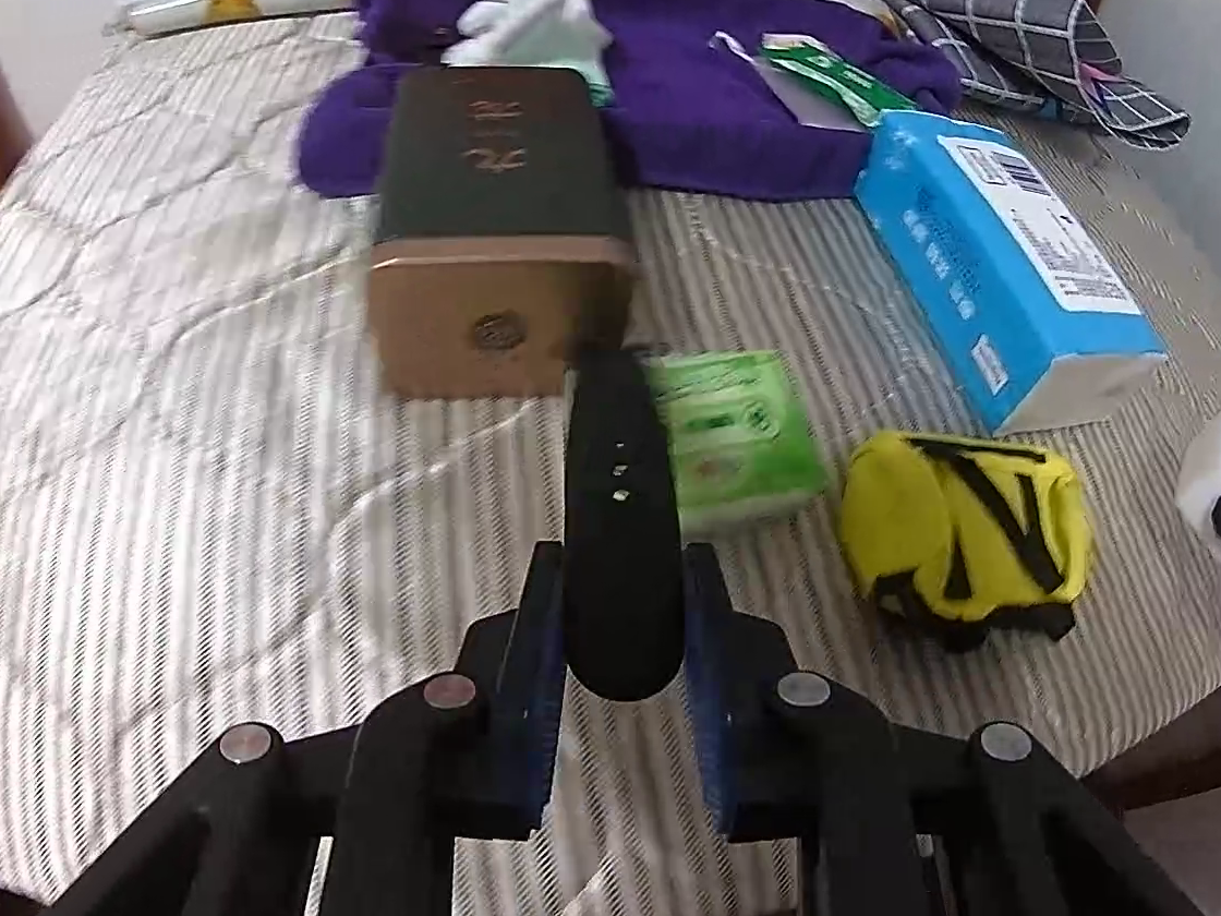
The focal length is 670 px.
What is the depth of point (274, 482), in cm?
19.6
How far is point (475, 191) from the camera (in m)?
0.194
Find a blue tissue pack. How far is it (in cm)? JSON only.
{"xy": [993, 257], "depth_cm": 23.3}
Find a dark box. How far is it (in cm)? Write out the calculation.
Position in the image: (497, 225)
Opposite edges: (373, 232), (631, 232)
Apparent size = 631 - 373 = 258 px
True size ~ 7.6 cm
Depth = focal length * true size / apparent size = 670 * 7.6 / 258 = 19.7 cm
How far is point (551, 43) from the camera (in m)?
0.335
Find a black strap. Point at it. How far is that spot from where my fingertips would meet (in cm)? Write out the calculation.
Where the fingertips would meet: pixel (620, 567), depth ~ 13.1 cm
Black strap: pixel (617, 530), depth ~ 10.8 cm
Forward = object depth - fingertip depth = 10.8 - 13.1 = -2.3 cm
Right of the fingertips ~ 0.0 cm
Down from the fingertips ~ -1.2 cm
Straight-line distance = sqrt(forward**2 + right**2 + down**2) = sqrt((-2.3)**2 + 0.0**2 + (-1.2)**2) = 2.6 cm
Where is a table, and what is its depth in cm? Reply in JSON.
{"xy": [121, 508], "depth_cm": 17.9}
